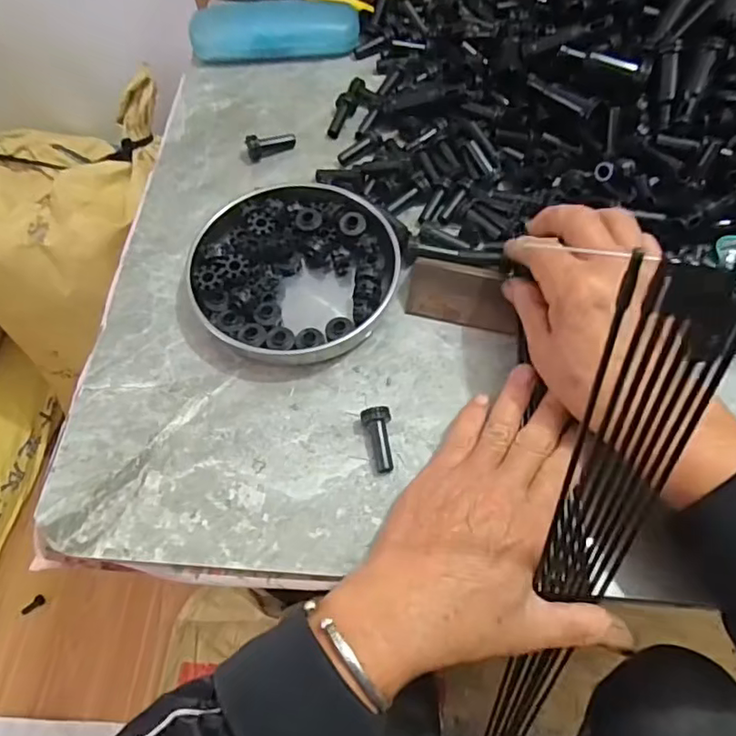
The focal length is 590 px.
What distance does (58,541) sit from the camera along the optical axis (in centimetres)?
33.8

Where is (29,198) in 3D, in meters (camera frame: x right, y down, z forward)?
(-0.448, -0.224, 0.775)

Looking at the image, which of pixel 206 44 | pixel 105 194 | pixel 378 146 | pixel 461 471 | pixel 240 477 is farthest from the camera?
pixel 105 194

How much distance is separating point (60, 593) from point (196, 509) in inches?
36.74

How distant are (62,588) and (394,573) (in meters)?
1.032

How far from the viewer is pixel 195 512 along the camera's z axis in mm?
343

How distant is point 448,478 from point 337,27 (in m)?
0.450

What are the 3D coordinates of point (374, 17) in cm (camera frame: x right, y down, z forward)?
(0.6, -32.8, 54.5)

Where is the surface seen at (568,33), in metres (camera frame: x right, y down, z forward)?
(0.155, -0.259, 0.450)

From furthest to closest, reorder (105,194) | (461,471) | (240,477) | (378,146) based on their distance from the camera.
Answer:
(105,194) > (378,146) > (240,477) > (461,471)

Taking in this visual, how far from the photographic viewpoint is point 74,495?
349 millimetres

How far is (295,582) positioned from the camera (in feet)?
1.095

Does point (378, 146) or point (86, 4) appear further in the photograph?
point (86, 4)

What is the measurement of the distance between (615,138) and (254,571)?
394 mm

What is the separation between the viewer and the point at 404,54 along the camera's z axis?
52.3 cm

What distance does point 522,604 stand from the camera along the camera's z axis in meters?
0.289

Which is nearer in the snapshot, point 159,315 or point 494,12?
point 159,315

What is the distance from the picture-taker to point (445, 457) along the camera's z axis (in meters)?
0.329

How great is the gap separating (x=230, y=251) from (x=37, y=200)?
51.6cm

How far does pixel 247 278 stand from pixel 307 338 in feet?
0.199

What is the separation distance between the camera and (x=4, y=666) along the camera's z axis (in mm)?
1060

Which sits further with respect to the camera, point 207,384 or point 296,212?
point 296,212

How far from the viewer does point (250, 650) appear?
0.277 metres
